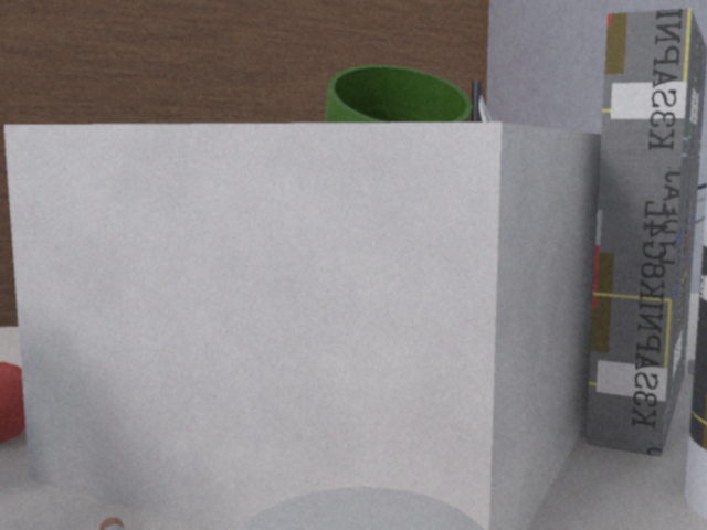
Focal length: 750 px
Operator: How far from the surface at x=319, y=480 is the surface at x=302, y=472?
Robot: About 1 cm.
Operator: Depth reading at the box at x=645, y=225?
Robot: Roughly 49 cm from the viewpoint.
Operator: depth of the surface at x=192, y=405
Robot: Around 41 cm.
